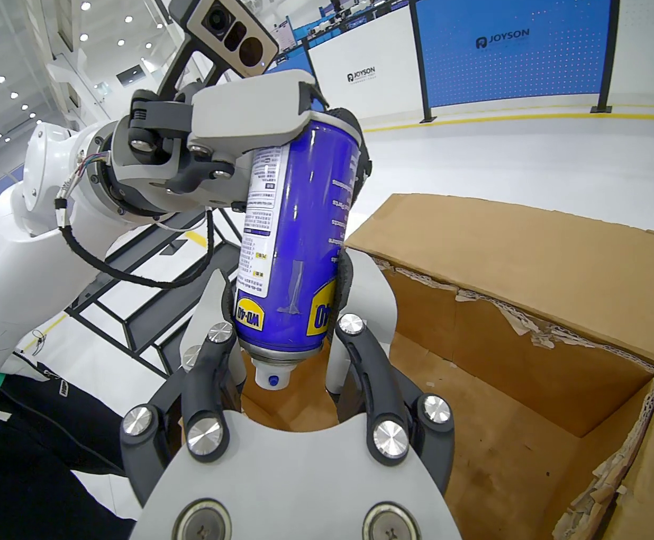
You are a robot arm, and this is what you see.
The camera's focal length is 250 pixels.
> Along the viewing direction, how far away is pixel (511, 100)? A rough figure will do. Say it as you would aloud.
two hundred thirty-one centimetres
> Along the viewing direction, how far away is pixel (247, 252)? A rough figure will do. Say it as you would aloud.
ten centimetres
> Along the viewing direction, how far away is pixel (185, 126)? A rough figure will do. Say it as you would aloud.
ten centimetres
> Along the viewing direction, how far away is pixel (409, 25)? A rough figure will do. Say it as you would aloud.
two hundred thirty-five centimetres
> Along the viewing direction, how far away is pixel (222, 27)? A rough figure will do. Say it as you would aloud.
fourteen centimetres
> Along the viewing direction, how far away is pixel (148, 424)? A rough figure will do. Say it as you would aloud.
six centimetres
